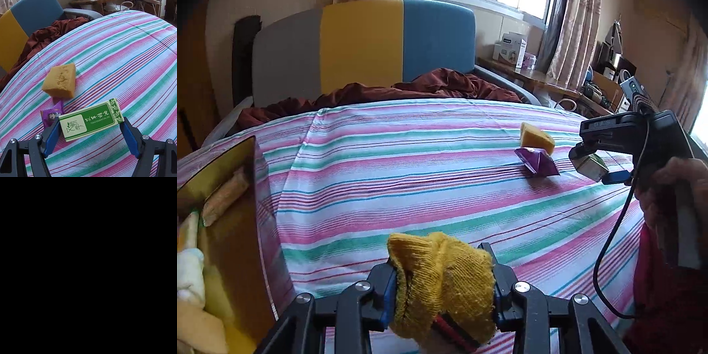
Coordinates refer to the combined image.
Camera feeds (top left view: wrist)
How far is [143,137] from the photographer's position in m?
0.065

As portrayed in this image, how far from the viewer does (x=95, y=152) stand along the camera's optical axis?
12.7 cm

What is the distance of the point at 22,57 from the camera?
0.404m

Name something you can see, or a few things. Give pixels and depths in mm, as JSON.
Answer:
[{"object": "green essential oil box", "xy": [92, 120], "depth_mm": 97}, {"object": "purple snack packet", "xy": [53, 115], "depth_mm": 147}, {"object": "yellow sponge", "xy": [60, 81], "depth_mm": 172}]

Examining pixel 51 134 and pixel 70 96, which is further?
pixel 70 96

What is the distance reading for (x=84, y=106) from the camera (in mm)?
169

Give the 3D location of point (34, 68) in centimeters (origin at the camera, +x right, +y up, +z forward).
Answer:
(-18.1, 6.8, 27.1)

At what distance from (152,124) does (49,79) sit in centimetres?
20.9

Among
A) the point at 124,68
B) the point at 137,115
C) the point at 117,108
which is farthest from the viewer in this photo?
the point at 124,68

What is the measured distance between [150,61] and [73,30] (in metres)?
0.296

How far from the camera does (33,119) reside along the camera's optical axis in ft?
0.609

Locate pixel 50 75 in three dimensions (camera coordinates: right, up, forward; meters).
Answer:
(-0.079, 0.027, 0.184)

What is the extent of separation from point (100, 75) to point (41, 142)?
0.521ft

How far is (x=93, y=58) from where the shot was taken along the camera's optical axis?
219 millimetres

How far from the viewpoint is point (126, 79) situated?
0.562 feet

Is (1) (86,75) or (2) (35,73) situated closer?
(1) (86,75)

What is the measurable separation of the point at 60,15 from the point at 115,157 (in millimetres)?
936

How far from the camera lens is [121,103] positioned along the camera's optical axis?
15.4cm
